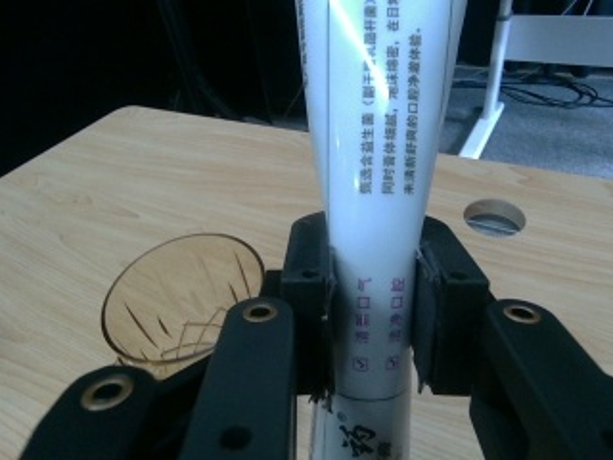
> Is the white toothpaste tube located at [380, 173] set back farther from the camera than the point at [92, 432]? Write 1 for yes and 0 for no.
1
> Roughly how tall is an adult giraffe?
An adult giraffe usually stands about 4.3 to 5.5 metres tall.
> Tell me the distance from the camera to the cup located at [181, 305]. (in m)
0.241
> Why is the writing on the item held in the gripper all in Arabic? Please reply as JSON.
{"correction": "The writing isn't in Arabic; the characters printed on the held item are Chinese."}
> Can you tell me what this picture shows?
A black gripper is holding a printed tube upright over a wooden table, with a see-through cup standing nearby.
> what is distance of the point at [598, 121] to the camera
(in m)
1.525
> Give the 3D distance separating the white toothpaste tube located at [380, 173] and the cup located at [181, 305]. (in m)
0.192
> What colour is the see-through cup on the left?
It is a translucent amber-brown.
